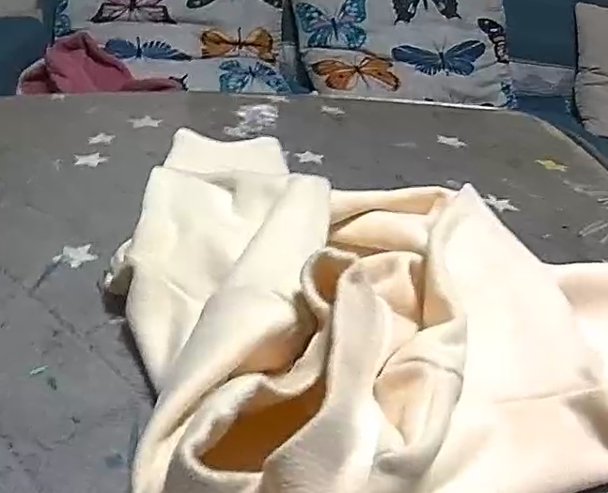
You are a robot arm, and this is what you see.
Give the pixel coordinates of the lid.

I don't see the lid anywhere in the frame.

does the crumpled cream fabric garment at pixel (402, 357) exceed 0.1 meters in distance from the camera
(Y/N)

Y

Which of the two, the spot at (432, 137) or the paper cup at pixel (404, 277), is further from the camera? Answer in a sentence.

I can't tell, because I don't see any paper cup.

